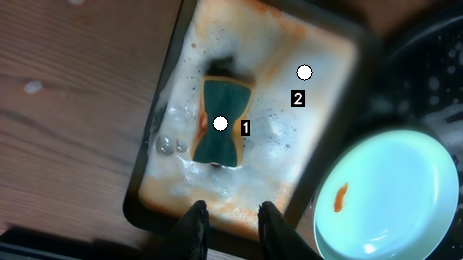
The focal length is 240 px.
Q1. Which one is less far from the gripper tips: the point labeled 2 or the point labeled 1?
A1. Looking at the point labeled 2 and the point labeled 1, the one closer to the robot's fingers is the point labeled 1.

